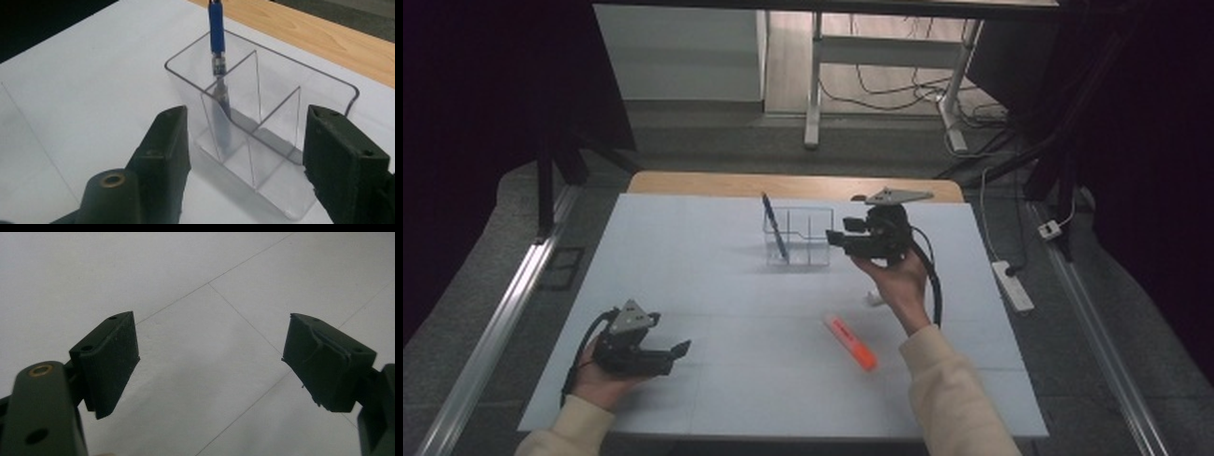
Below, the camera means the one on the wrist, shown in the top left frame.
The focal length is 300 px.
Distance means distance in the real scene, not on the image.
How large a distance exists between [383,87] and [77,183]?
0.321 metres

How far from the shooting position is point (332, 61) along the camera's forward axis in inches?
14.10

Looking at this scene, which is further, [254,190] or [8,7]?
[8,7]

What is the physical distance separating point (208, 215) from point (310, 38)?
11.14 inches

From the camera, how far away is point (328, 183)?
0.085 metres

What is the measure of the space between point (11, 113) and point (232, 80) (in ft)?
0.982

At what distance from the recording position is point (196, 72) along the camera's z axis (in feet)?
0.802

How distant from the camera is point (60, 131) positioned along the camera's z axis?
1.122 feet

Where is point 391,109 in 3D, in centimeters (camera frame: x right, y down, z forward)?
(19.0, -0.3, 27.2)

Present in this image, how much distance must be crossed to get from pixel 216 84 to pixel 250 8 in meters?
0.308

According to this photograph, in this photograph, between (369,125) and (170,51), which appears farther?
(170,51)

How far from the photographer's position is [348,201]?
0.074 meters

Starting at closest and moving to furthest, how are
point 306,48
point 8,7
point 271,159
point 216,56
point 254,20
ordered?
point 271,159 → point 216,56 → point 306,48 → point 254,20 → point 8,7

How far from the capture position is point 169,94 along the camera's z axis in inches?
13.72

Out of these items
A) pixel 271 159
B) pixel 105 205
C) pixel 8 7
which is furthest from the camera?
pixel 8 7

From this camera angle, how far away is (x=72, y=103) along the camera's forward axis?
0.370 metres

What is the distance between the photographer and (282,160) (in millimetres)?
170

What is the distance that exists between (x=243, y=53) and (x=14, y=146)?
0.907 ft

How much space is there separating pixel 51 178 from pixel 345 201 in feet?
0.964

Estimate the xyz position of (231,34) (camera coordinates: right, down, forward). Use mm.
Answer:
(27, -61, 233)

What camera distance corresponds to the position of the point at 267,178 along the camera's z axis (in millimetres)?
206

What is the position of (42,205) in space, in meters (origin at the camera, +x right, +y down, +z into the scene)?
(-0.142, 0.087, 0.283)

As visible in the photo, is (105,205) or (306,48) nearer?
(105,205)
